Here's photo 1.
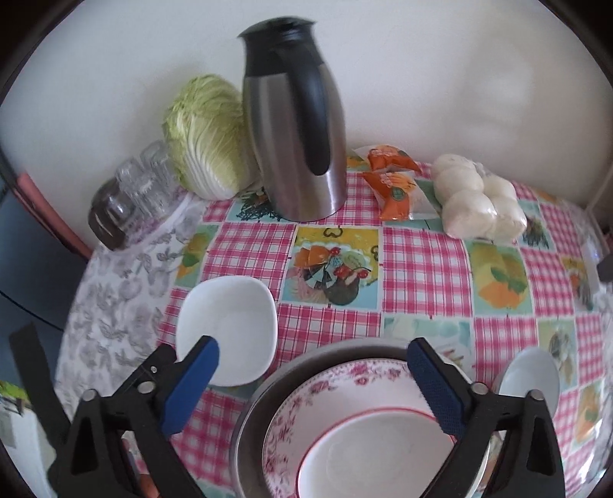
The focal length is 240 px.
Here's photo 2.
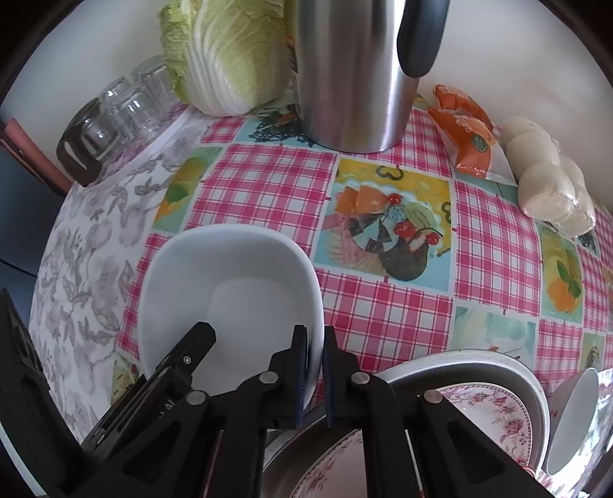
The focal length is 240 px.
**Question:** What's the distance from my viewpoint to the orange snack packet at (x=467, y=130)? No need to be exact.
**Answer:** 17 cm

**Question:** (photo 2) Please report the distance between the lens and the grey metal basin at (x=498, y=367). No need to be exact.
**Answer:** 10 cm

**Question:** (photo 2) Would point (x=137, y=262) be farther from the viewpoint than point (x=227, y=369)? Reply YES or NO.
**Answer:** YES

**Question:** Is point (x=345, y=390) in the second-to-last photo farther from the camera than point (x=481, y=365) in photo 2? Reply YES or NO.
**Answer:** YES

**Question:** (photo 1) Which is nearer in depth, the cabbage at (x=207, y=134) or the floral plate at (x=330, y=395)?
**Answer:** The floral plate

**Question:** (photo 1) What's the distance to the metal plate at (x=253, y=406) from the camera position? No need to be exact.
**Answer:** 17 cm

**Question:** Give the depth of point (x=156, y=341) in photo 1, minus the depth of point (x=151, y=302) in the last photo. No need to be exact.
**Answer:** 15 cm

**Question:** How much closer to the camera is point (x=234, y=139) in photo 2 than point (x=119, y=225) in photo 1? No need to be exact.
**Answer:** 13 cm

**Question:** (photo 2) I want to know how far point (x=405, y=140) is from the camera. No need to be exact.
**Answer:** 22 cm

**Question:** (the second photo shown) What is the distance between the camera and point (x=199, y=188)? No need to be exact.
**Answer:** 21 cm

